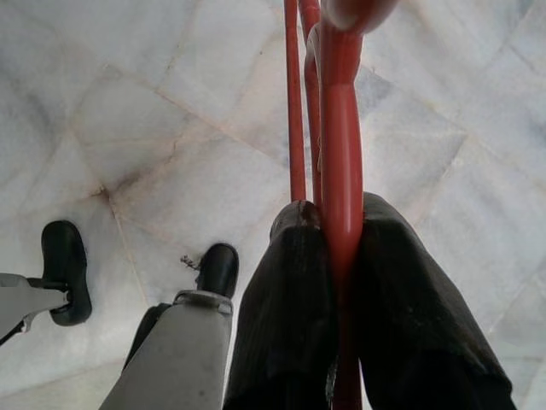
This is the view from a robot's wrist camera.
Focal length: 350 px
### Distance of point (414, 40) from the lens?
0.700 meters.

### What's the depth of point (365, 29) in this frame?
0.066 meters.

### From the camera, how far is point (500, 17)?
0.712 meters.

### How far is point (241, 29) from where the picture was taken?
0.672 meters.

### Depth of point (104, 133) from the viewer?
0.657 meters.

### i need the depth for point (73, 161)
0.654 meters.

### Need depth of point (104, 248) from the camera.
0.657 meters.

